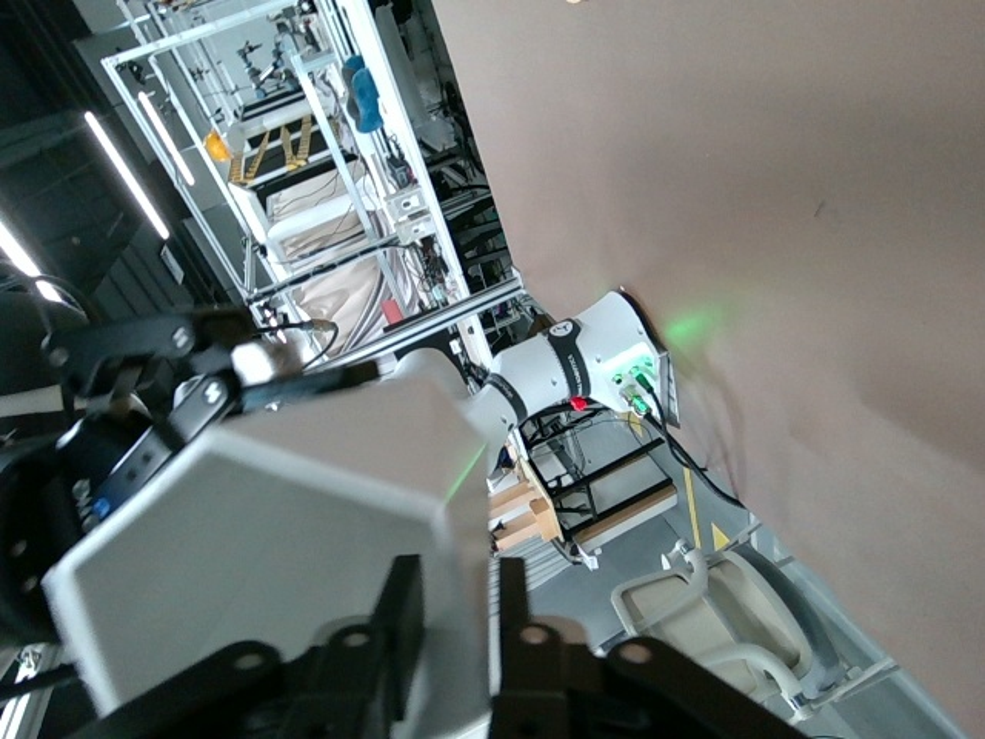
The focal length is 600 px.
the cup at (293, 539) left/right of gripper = left
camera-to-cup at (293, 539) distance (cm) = 16.7
